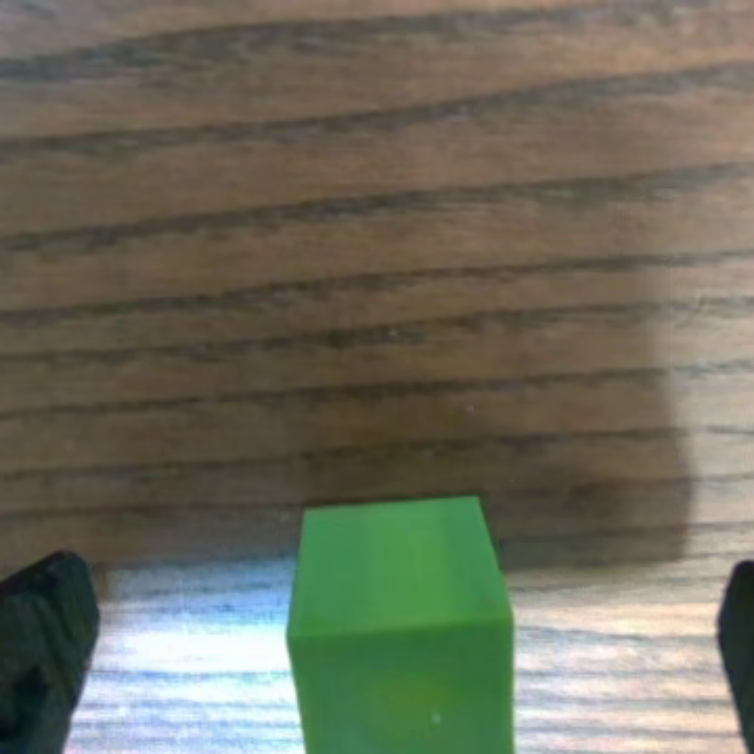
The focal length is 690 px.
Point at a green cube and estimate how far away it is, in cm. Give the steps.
Location: (398, 637)
Edges: (290, 625), (512, 625)
Size in pixels = 512 - 290 = 222 px
Actual size ≈ 2.5 cm
Depth = focal length * actual size / size in pixels = 690 * 2.5 / 222 = 7.8 cm
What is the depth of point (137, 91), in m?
0.084
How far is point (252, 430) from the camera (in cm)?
9.8
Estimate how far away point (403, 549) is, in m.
0.090
